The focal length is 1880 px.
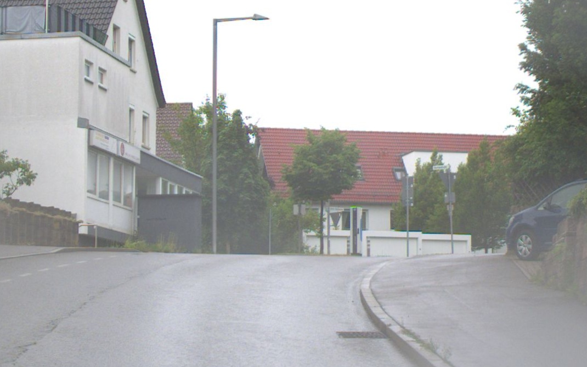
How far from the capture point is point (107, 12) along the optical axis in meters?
67.7

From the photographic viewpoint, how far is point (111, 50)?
61174 millimetres

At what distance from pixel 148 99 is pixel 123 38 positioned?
3.77 meters

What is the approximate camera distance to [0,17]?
61.4m

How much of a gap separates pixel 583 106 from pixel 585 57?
102 centimetres

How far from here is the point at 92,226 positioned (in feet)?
167

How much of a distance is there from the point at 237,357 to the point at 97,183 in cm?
4252

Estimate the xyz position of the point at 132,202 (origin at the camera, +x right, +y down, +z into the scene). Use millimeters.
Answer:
(-5365, 612, 62465)

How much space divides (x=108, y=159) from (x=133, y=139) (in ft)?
8.34

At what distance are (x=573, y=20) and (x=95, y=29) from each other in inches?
1094

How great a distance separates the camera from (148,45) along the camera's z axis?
71.2m

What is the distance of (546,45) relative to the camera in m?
40.4

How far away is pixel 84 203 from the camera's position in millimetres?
59216

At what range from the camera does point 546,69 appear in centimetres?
4059

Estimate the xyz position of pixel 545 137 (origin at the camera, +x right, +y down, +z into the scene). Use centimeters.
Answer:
(558, -101, 4211)

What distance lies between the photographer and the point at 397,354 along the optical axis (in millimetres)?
18012

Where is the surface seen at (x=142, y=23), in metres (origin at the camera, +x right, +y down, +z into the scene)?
(-5.62, -5.90, 69.89)
